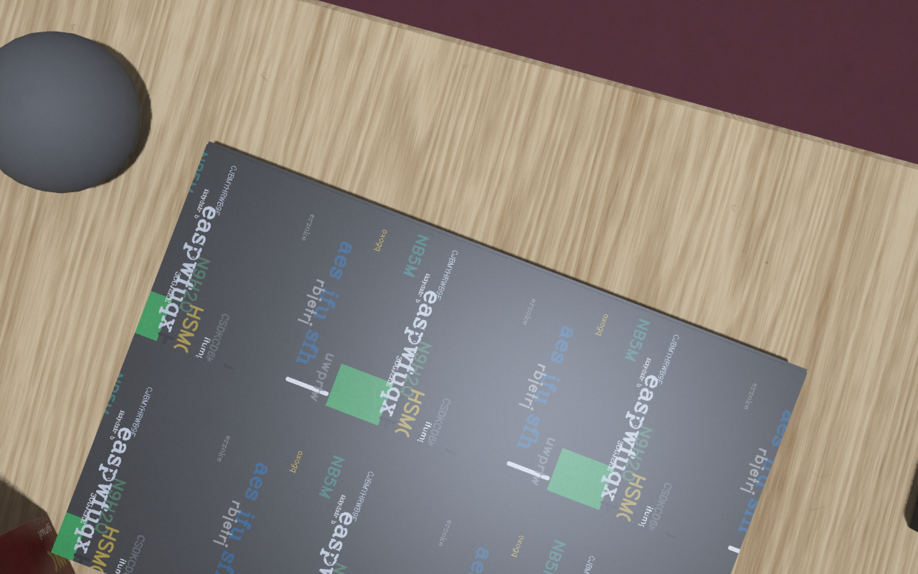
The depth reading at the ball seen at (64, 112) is 27 centimetres.
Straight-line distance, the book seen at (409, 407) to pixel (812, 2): 108 centimetres.
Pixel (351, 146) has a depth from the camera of 31 centimetres.
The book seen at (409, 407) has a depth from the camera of 29 centimetres.
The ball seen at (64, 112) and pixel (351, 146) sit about 8 centimetres from each other.
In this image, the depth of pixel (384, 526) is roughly 29 centimetres.
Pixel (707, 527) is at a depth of 29 centimetres.
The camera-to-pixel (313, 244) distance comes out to 29 centimetres.
